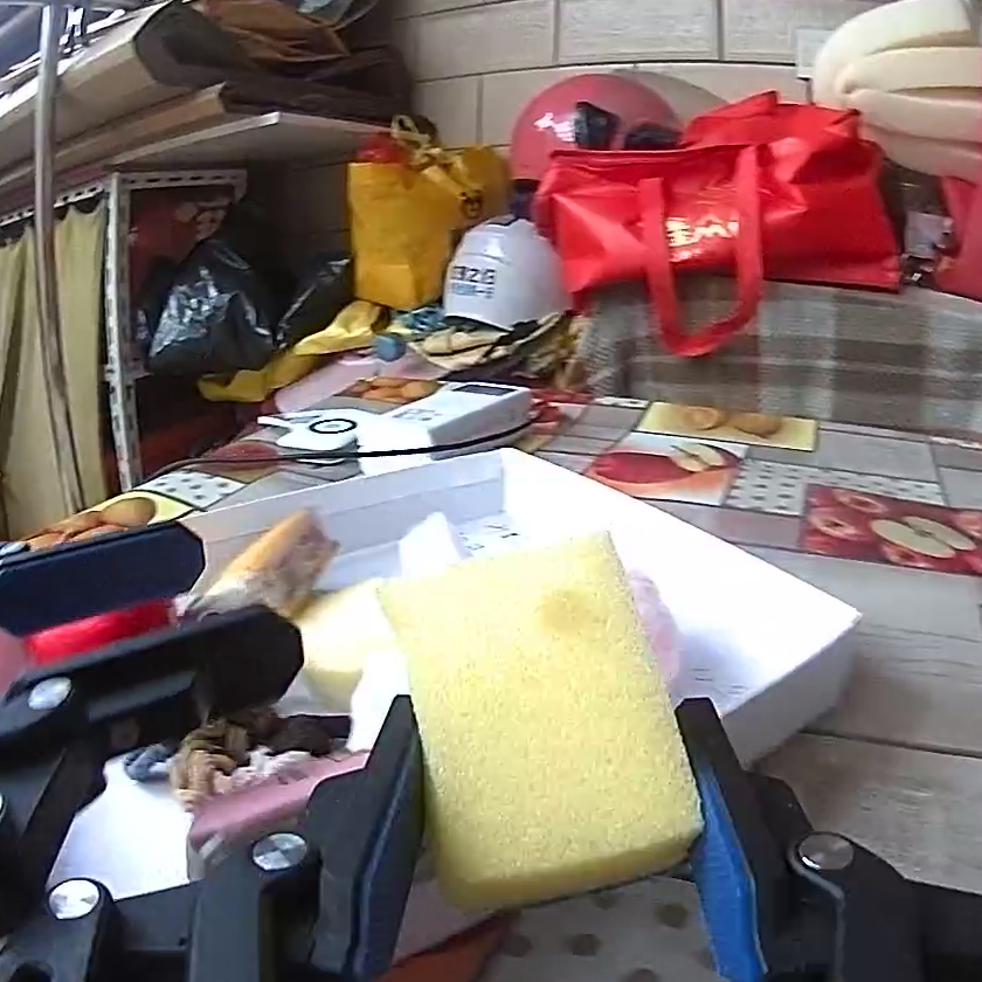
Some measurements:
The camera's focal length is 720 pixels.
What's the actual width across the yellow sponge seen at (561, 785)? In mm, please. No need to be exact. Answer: 38
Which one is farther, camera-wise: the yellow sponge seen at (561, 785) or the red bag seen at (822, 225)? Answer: red bag
